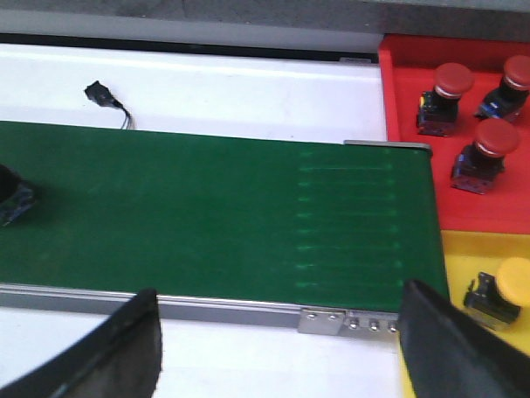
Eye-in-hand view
- The red button located at (452,76) or the green conveyor belt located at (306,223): which one is nearer the fingertips?
- The green conveyor belt
